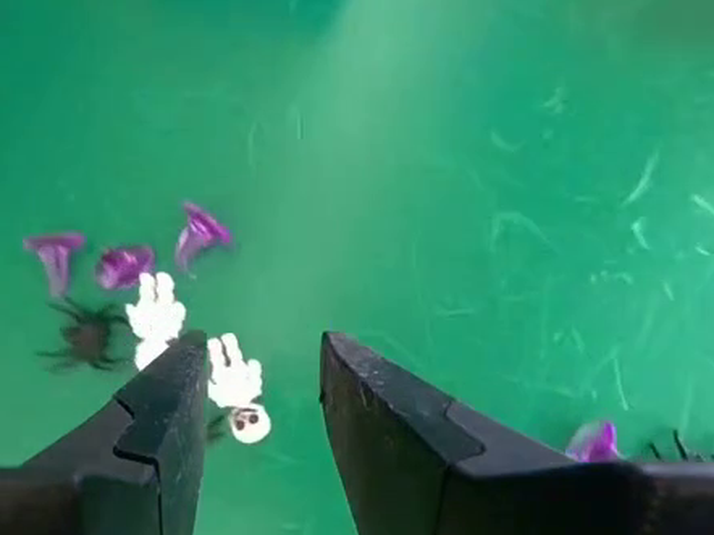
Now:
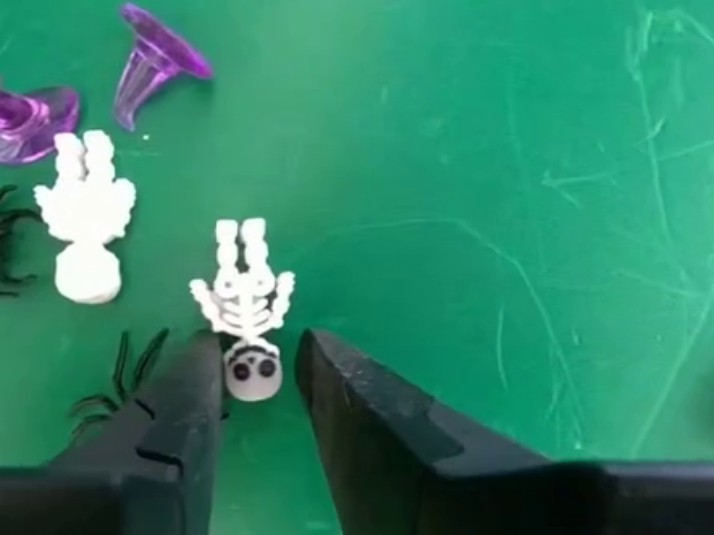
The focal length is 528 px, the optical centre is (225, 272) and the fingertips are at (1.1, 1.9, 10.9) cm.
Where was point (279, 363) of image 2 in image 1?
[264, 414]
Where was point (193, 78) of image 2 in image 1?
[223, 243]
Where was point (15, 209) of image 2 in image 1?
[113, 317]
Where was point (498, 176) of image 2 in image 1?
[408, 309]
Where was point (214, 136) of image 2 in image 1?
[235, 279]
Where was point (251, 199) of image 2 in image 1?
[254, 317]
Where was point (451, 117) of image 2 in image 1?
[379, 272]
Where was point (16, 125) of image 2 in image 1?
[117, 267]
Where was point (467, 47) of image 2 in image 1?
[392, 231]
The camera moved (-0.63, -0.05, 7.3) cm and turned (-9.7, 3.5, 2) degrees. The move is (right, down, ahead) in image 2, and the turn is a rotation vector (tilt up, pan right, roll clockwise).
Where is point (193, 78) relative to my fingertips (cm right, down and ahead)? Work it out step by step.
Match in image 1: (223, 243)
Lens distortion: small
With the camera's turn undone = (223, 243) rotated by (9.7, -3.5, -2) degrees = (188, 152)
Shift in y = 152 - 78 = 74 px
Pixels from centre = 152 - 272 = -120 px
Depth = (focal length × move down - pixels from centre × move ahead) / shift = (528 × (-0.05) - (-120) × 7.3) / 74 = (-26.4 - (-876)) / 74 = 849.6 / 74 = 11.5 cm
Right of the camera = (x - centre x) × depth / focal length = (193 - 225) × 11.5 / 528 = -0.7 cm
Down from the camera = (y - centre y) × depth / focal length = (78 - 272) × 11.5 / 528 = -4.2 cm
From the fingertips = (right, down, depth) - fingertips = (-0.7, -4.2, 11.5) - (1.1, 1.9, 10.9) = (-1.8, -6.1, 0.6) cm
Would the fingertips close on that exact spot? no
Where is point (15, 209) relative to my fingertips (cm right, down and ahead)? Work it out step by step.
Match in image 1: (113, 317)
Lens distortion: small
With the camera's turn undone = (113, 317) rotated by (9.7, -3.5, -2) degrees = (79, 232)
Shift in x = 79 - 15 = 64 px
Pixels from centre = 79 - 225 = -146 px
Depth = (focal length × move right - pixels from centre × move ahead) / shift = (528 × (-0.63) - (-146) × 7.3) / 64 = (-332.64 - (-1065.8)) / 64 = 733.16 / 64 = 11.5 cm
Right of the camera = (x - centre x) × depth / focal length = (15 - 225) × 11.5 / 528 = -4.6 cm
Down from the camera = (y - centre y) × depth / focal length = (209 - 272) × 11.5 / 528 = -1.4 cm
From the fingertips = (right, down, depth) - fingertips = (-4.6, -1.4, 11.5) - (1.1, 1.9, 10.9) = (-5.7, -3.3, 0.6) cm
Would the fingertips close on that exact spot? no
